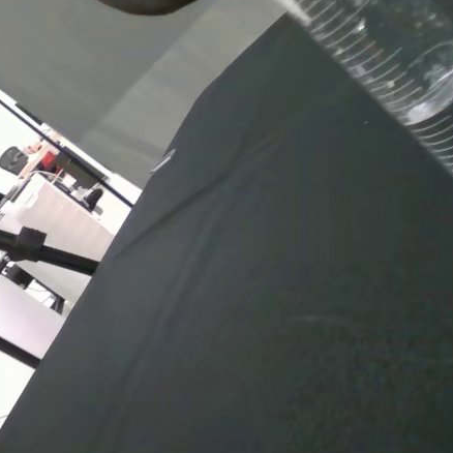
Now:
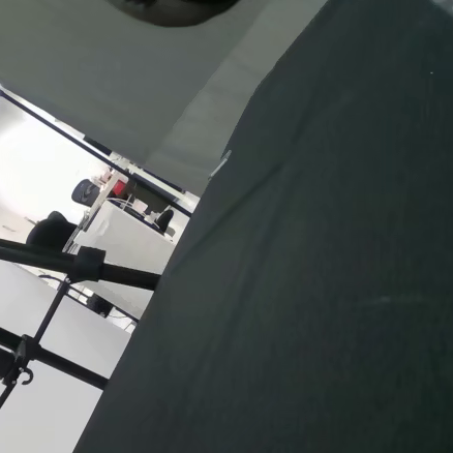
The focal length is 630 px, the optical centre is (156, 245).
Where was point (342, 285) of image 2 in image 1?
[277, 301]
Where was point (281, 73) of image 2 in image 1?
[229, 83]
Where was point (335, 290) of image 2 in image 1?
[270, 304]
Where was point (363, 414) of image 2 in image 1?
[288, 413]
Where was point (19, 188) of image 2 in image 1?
out of view
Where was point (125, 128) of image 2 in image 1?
[63, 103]
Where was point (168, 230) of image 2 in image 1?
[96, 208]
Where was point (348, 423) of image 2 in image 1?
[275, 419]
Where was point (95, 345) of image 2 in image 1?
[12, 317]
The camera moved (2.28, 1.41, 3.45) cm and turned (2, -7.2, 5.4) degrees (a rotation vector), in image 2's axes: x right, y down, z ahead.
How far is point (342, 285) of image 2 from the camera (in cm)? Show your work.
Same point in image 1: (277, 301)
Lens distortion: small
Without the rotation = (277, 301) rotated by (-2, 7.2, -5.4) degrees = (368, 310)
Disparity in x = 368 - 342 = 26 px
Pixels from centre = 368 - 156 = 212 px
Depth = (focal length * move right - pixels from centre * move ahead) / disparity = (630 * 2.28 - 212 * 3.45) / 26 = (1436.4 - 731.4) / 26 = 705 / 26 = 27.1 cm
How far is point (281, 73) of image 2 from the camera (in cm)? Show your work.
Same point in image 1: (229, 83)
Lens distortion: small
Without the rotation = (229, 83) rotated by (-2, 7.2, -5.4) degrees = (295, 93)
Disparity in y = 93 - 73 = 20 px
Pixels from centre = 93 - 245 = -152 px
Depth = (focal length * move down - pixels from centre * move ahead) / disparity = (630 * 1.41 - (-152) * 3.45) / 20 = (888.3 - (-524.4)) / 20 = 1412.7 / 20 = 70.6 cm
